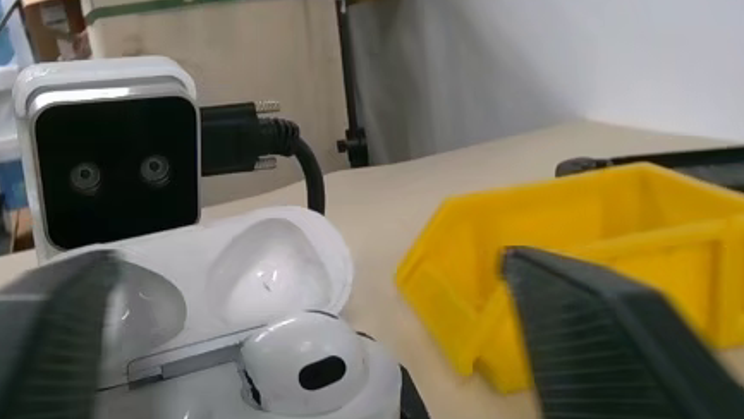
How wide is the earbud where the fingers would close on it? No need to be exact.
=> ~18 mm
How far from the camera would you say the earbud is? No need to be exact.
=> ~98 mm
